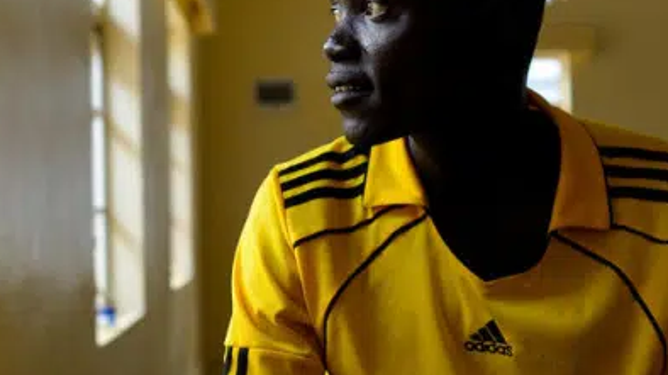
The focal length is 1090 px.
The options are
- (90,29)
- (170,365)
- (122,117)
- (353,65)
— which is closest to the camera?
(353,65)

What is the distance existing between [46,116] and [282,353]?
44.7 inches

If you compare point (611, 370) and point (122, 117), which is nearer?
point (611, 370)

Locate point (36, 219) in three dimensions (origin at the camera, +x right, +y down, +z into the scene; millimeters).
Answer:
(-554, 61, 2068)

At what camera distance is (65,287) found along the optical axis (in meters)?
2.31

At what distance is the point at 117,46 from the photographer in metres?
3.55

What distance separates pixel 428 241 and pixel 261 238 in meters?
0.20

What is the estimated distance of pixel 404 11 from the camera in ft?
3.90

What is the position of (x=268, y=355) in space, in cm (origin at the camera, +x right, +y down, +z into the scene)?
(-7, 19, 122)

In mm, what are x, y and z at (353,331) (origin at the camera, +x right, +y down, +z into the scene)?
(23, 168, 1264)

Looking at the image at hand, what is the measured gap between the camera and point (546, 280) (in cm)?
125

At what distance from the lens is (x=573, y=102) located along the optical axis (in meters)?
6.71

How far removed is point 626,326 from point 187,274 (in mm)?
4458

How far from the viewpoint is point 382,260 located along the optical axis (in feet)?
4.17

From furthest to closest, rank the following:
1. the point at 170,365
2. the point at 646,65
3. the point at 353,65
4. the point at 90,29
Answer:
the point at 646,65 > the point at 170,365 > the point at 90,29 > the point at 353,65

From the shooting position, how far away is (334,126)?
21.7 ft

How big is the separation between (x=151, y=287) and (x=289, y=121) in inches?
119

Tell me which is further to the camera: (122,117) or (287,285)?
(122,117)

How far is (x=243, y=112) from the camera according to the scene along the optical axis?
6.66 m

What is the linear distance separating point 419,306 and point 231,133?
17.9 feet

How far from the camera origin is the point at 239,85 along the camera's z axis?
6.66 metres

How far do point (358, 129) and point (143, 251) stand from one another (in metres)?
2.46

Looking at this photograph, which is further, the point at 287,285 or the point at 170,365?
the point at 170,365
